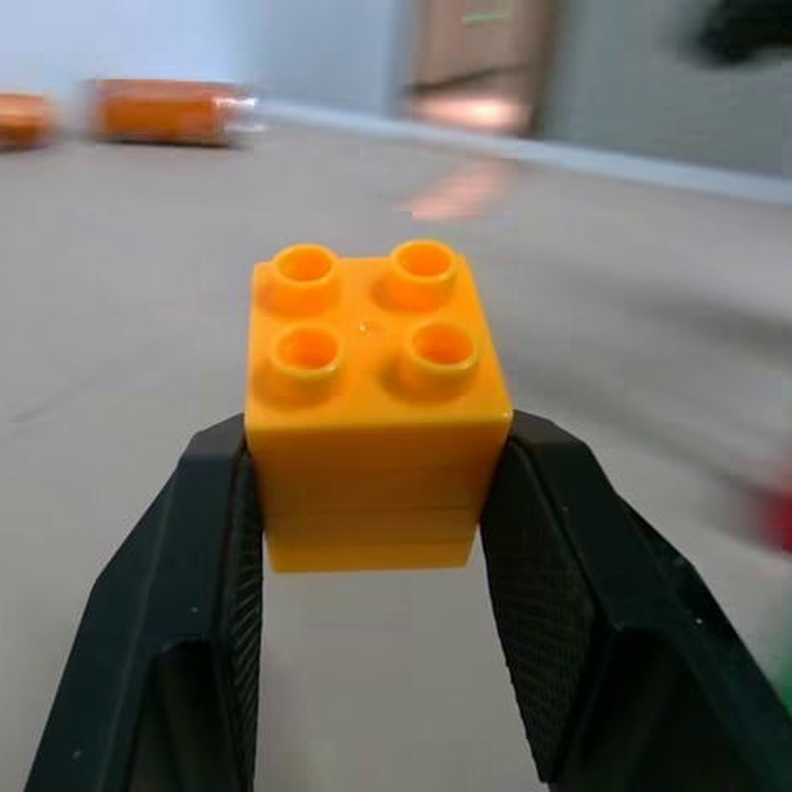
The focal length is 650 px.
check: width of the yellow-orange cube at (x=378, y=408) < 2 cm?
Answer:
no
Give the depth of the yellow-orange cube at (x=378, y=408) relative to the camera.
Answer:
78 mm
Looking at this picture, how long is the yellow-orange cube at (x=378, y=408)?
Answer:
47 mm
